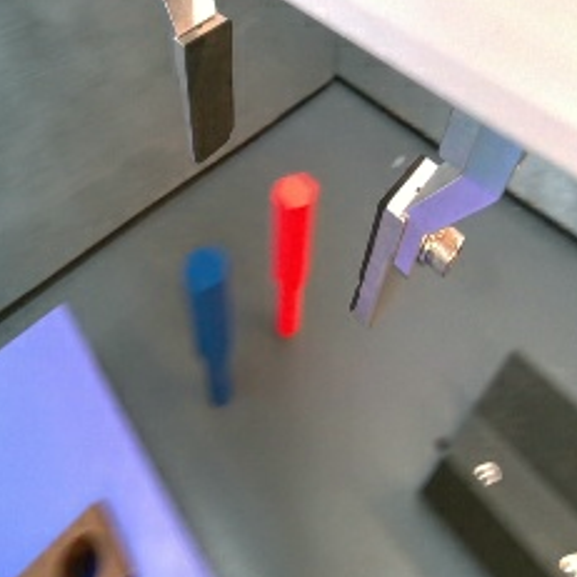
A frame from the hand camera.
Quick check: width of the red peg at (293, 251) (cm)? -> ~2.3 cm
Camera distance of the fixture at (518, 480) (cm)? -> ~23.5 cm
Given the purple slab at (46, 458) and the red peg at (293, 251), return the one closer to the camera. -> the purple slab
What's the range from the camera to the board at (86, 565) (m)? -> ~0.184 m
